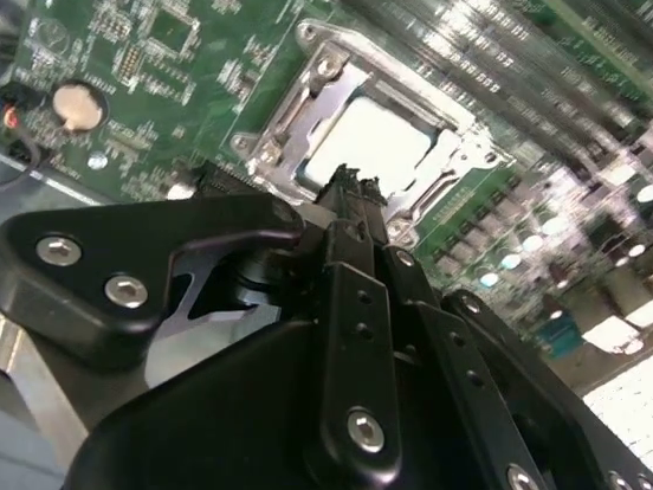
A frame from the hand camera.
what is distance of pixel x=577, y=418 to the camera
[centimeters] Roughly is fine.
9 centimetres.
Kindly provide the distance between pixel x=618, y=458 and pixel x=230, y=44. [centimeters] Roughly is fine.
18 centimetres.
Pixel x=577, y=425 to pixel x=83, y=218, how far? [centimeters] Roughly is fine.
10 centimetres.
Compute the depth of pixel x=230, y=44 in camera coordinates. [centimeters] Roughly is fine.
18 centimetres.
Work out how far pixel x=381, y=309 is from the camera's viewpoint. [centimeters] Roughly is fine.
9 centimetres.
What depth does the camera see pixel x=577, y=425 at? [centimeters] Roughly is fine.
9 centimetres.
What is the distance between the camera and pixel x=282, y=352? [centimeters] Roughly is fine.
8 centimetres.
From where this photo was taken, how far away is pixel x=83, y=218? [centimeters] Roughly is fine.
8 centimetres.
